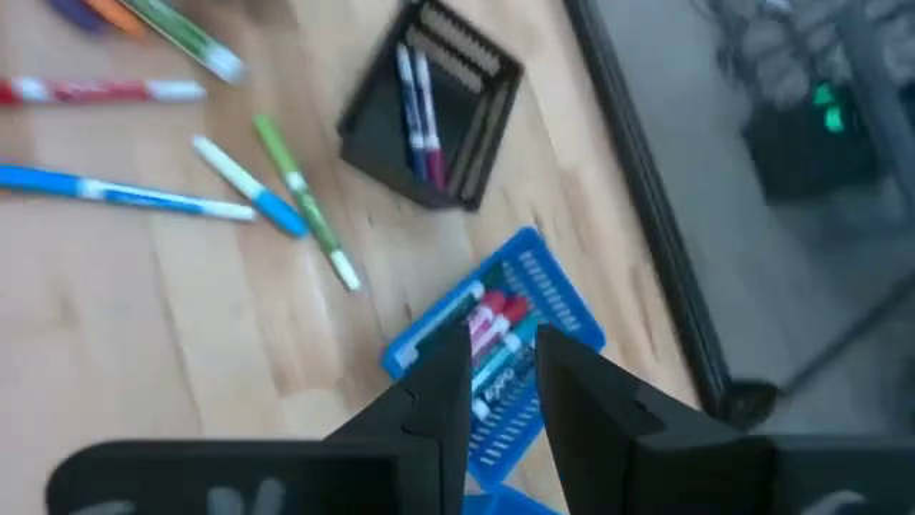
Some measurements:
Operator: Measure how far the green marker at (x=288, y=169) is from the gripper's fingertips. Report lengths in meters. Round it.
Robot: Looks like 0.25 meters.
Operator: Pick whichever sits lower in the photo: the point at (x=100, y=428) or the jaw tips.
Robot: The point at (x=100, y=428) is lower in the photo.
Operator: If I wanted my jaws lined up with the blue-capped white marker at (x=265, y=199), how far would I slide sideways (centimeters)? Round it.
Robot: 14 centimeters to the left.
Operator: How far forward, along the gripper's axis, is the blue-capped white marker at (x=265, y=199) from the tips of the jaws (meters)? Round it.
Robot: That'd be 0.20 meters.
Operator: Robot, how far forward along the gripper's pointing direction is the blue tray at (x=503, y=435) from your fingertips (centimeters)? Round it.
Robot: Approx. 16 centimeters.
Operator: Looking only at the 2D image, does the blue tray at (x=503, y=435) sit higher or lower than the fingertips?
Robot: The blue tray at (x=503, y=435) is lower in the 2D image.
